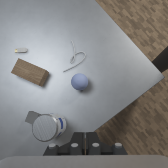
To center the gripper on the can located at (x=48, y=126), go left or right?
Left.
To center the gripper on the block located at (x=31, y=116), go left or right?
Left.
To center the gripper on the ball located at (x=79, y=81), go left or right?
Left.
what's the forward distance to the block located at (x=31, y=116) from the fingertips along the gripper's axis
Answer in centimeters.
36.0 centimeters.
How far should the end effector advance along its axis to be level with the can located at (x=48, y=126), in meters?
0.271 meters.
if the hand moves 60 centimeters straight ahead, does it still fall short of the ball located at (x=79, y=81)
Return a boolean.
False
